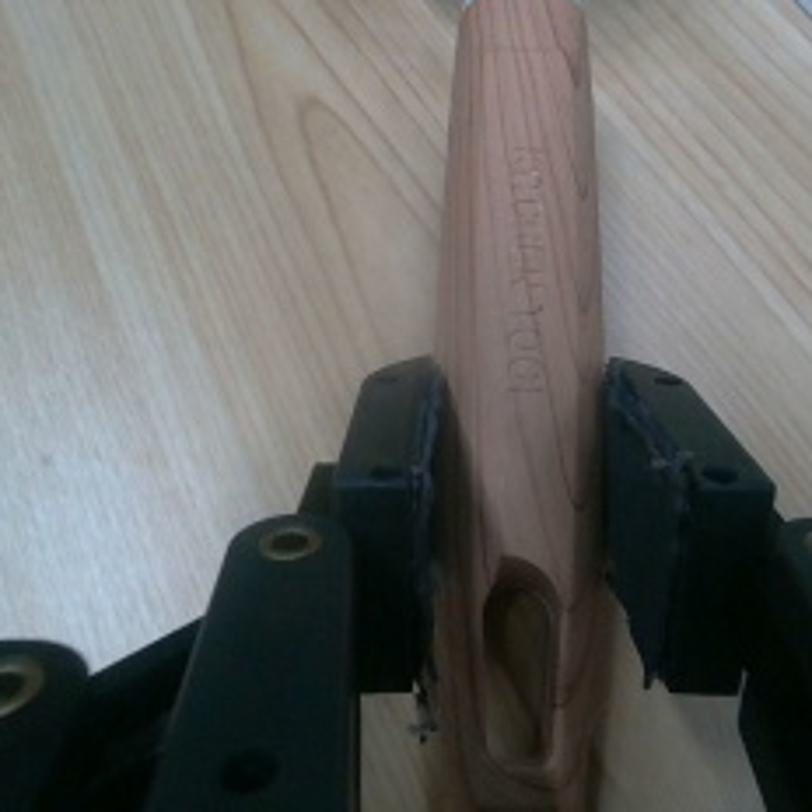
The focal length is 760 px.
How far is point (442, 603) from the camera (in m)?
0.09
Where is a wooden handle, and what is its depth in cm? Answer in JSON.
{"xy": [519, 614], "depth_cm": 8.5}
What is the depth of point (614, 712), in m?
0.09
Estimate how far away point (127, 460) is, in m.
0.11
